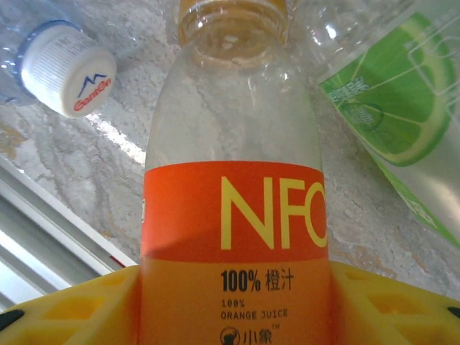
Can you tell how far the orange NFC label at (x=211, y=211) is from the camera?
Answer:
Looks like 6.7 centimetres.
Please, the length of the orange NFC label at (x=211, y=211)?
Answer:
Approximately 5.1 centimetres.
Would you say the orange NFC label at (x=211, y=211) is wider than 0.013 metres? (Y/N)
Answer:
Y
